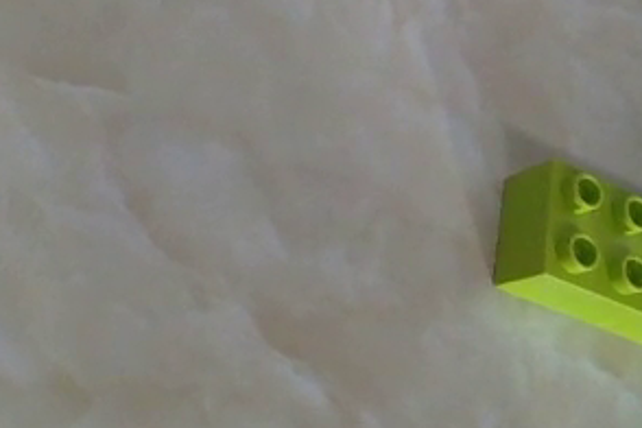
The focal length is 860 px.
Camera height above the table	181 millimeters
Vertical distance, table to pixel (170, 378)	0 millimeters
